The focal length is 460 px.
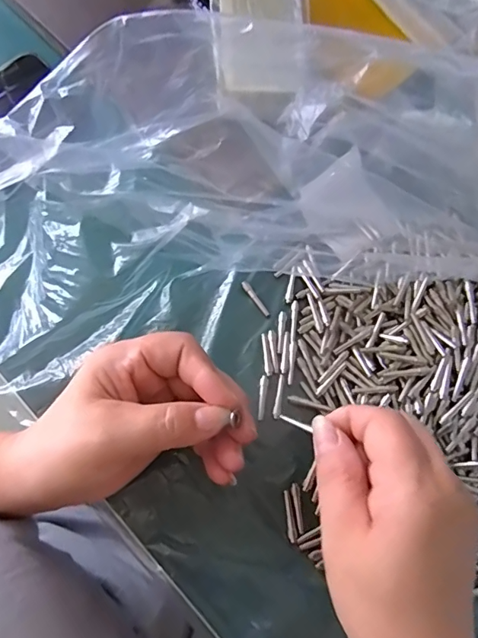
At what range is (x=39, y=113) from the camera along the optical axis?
23.3 centimetres

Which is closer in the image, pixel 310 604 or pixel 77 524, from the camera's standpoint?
pixel 310 604

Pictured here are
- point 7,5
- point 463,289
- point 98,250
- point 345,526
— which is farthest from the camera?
point 7,5

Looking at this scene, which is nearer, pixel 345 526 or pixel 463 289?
pixel 345 526

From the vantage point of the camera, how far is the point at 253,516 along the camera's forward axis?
0.29m

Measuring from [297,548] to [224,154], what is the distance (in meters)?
0.24

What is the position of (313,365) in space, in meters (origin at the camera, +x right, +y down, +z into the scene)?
(0.050, 0.031, 0.314)

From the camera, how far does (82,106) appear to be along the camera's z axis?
23.9cm

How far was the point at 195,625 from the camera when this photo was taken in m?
0.37

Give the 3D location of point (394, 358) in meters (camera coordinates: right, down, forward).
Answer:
(0.102, 0.026, 0.305)

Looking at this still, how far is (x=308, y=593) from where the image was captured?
0.910ft

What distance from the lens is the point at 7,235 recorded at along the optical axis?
0.998ft

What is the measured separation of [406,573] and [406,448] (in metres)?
0.05

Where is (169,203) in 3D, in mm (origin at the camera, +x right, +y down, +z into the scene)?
(-41, -68, 273)

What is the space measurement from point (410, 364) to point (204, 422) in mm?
145

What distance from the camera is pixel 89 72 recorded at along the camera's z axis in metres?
0.23

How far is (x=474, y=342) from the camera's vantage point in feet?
0.98

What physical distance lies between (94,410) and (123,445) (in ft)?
0.08

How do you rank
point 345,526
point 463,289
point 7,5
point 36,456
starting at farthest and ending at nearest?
point 7,5
point 463,289
point 36,456
point 345,526

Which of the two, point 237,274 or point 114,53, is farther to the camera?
point 237,274

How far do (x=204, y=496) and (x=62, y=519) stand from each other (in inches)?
6.71

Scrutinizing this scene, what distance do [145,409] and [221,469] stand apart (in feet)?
0.18

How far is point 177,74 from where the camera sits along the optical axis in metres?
0.24
